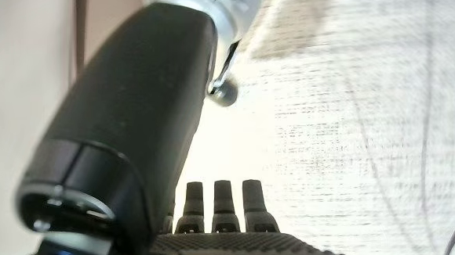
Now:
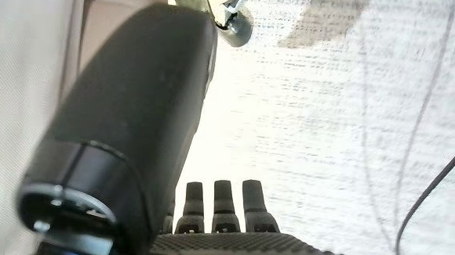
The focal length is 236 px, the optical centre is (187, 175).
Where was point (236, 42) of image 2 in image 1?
[226, 103]
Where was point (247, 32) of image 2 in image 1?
[234, 93]
